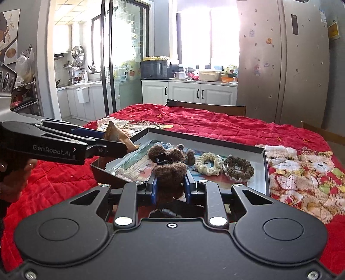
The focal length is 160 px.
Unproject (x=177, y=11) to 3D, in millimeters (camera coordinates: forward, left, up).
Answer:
(2003, -93, 1970)

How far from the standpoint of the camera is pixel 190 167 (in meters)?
0.34

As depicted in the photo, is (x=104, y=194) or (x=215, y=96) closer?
(x=104, y=194)

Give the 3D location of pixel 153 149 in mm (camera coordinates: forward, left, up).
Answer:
(151, 17, -14)

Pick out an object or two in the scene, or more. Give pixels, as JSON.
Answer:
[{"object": "dark brown scrunchie", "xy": [238, 169]}, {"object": "cream scrunchie", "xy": [210, 163]}, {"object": "brown fuzzy hair tie", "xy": [169, 169]}]

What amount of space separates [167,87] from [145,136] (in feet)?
5.71

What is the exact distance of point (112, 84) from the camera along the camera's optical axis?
1.91m

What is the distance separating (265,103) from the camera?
1239 millimetres

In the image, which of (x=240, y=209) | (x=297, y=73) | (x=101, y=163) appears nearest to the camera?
(x=240, y=209)

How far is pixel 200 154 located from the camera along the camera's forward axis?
380 millimetres

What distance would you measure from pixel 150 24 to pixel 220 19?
1.11 m

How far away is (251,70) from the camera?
1.20m

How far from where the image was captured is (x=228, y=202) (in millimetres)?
83

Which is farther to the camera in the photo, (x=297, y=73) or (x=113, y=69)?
(x=113, y=69)

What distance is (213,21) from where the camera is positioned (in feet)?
5.97

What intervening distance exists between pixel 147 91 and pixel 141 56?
601mm

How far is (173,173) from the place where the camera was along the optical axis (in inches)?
4.96

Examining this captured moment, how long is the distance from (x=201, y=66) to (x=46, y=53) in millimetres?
1976
